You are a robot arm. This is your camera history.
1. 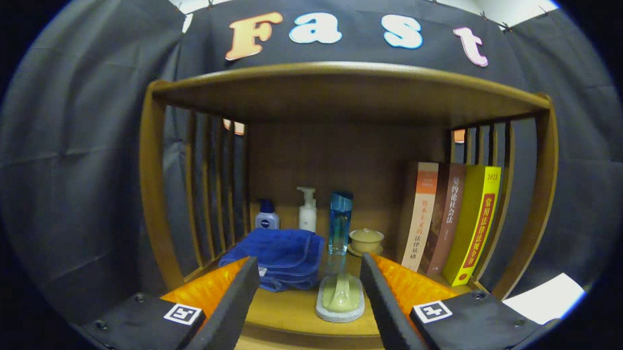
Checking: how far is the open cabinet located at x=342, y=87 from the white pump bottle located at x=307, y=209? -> 38.0 cm
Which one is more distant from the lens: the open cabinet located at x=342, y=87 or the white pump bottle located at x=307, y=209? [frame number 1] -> the white pump bottle
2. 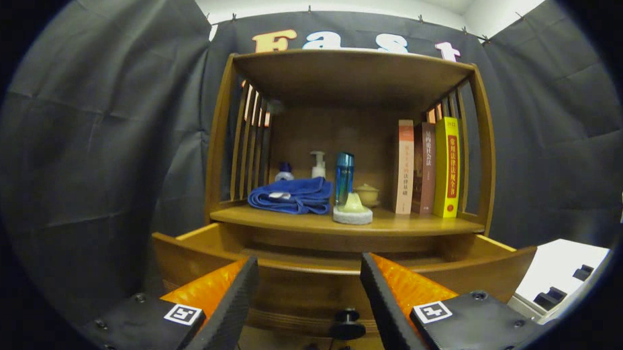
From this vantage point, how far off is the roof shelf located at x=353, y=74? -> 48.7 cm
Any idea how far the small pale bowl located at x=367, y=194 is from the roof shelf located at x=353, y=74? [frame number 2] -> 39.0 cm
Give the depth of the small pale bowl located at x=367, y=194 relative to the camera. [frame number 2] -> 64.0 cm
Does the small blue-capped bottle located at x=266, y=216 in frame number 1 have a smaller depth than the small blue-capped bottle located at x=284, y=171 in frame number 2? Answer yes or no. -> yes
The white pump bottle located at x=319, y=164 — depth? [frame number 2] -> 72.2 cm
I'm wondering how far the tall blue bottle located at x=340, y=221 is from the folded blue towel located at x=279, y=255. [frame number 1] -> 19.1 cm
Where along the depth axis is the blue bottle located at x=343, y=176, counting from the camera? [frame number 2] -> 68.6 cm
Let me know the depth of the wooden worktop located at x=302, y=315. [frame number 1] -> 29.0 cm
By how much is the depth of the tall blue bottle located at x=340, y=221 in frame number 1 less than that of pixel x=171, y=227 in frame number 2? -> 39.2 cm
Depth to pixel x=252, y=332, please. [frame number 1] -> 24.0 cm
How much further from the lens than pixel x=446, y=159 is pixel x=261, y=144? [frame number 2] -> 21.2 cm
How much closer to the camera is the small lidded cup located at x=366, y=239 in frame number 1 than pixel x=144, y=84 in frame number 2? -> 19.2 cm
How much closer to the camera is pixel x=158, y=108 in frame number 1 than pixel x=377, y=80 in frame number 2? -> 24.8 cm
